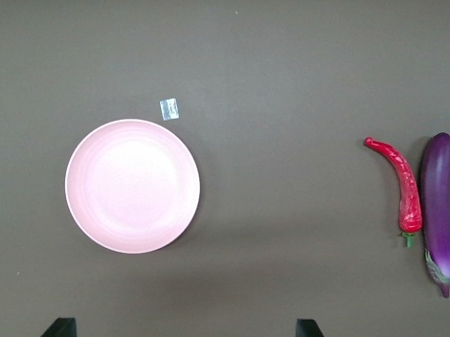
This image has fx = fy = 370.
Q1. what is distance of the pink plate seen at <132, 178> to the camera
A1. That's 55.7cm.

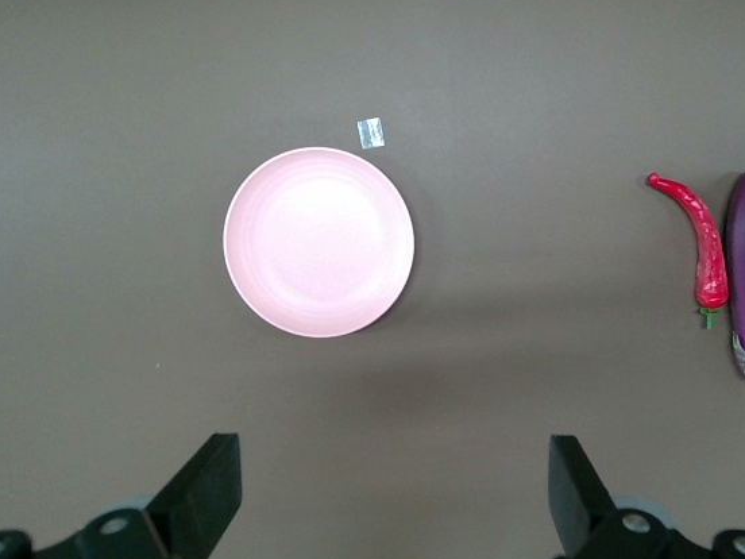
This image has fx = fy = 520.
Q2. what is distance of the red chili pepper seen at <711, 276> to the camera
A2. That's 53.9cm.

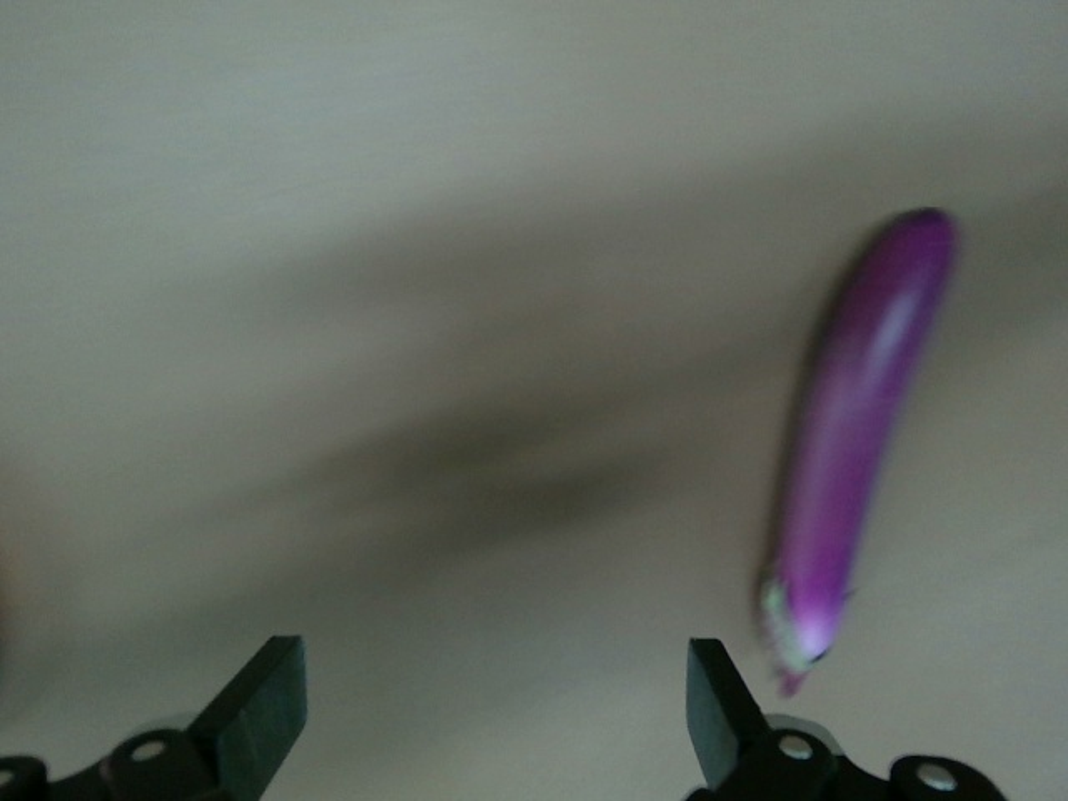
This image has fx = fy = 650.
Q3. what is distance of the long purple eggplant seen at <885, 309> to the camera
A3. That's 26.1cm.

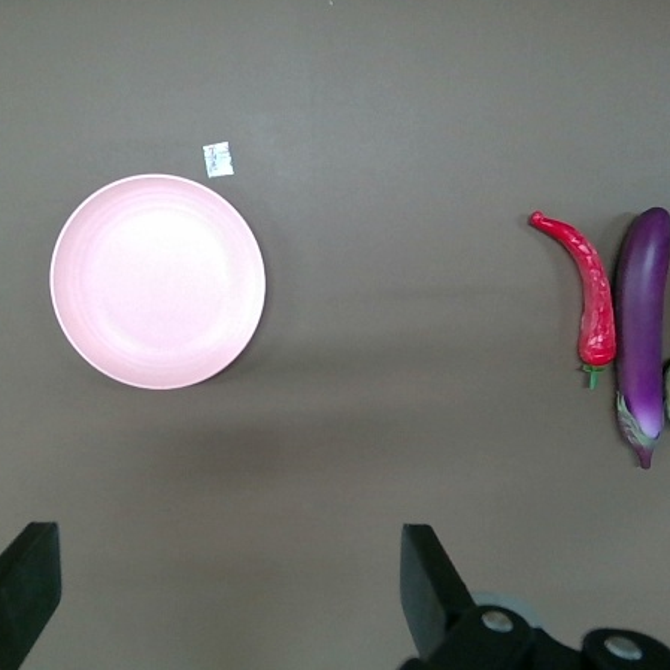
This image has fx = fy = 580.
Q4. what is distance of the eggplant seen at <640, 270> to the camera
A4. That's 51.5cm.

